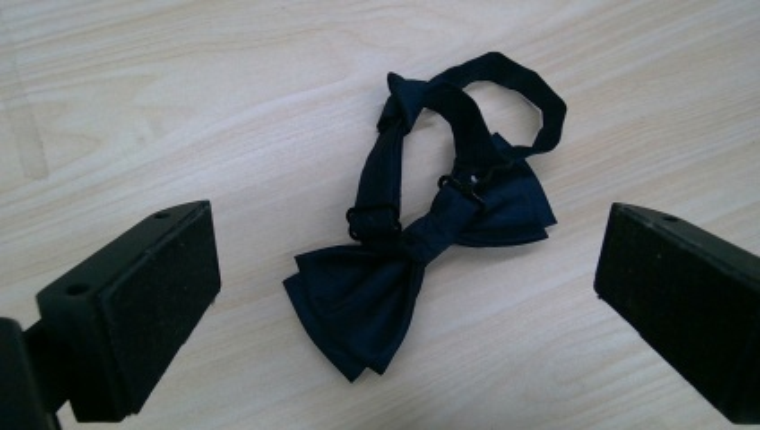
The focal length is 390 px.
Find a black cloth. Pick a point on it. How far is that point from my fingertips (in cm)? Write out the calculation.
Where the fingertips would meet: pixel (414, 222), depth ≈ 11.2 cm
Black cloth: pixel (355, 283), depth ≈ 15.7 cm
Ahead = object depth - fingertip depth = 15.7 - 11.2 = 4.5 cm
Right of the fingertips ≈ -2.0 cm
Down from the fingertips ≈ 2.6 cm
Distance = sqrt(ahead^2 + right^2 + down^2) = sqrt(4.5^2 + (-2.0)^2 + 2.6^2) = 5.6 cm
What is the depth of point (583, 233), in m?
0.176
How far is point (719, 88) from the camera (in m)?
0.195
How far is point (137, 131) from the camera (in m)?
0.168
